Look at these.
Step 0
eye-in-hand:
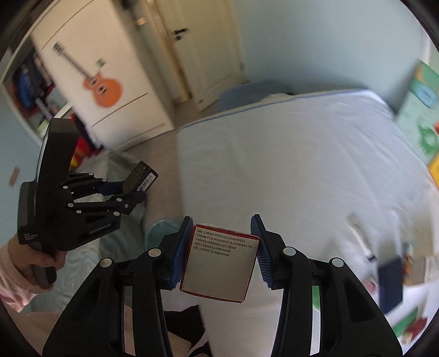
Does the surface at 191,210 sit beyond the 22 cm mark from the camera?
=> Yes.
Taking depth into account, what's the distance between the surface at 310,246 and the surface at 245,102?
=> 83.4 cm.
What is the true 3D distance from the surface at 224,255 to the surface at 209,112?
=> 175.4 cm.
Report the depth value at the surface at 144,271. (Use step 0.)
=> 6.0 cm.
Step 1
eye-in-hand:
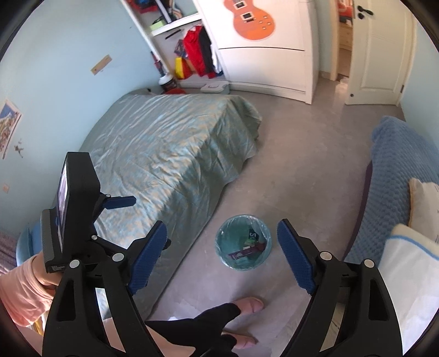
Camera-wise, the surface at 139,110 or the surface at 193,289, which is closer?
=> The surface at 193,289.
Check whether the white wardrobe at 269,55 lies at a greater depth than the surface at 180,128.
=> Yes.
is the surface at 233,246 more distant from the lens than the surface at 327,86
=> No.
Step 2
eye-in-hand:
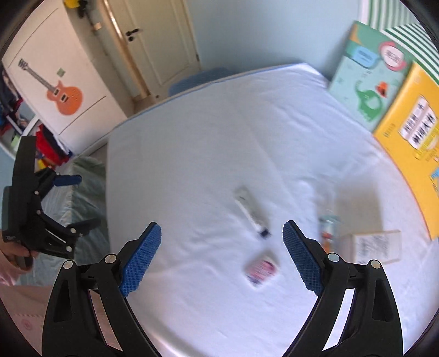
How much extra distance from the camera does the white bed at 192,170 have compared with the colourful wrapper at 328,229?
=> 10.2 cm.
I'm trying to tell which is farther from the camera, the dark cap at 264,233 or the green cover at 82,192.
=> The green cover.
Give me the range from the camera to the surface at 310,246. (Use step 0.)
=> 20.4 cm.
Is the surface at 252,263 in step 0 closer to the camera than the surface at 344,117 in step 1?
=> Yes.
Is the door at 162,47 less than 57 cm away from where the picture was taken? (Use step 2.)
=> No.
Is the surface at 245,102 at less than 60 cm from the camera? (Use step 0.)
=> No.
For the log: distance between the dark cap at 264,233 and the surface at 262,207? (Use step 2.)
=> 4.0 cm.
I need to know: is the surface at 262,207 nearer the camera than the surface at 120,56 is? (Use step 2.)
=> Yes.
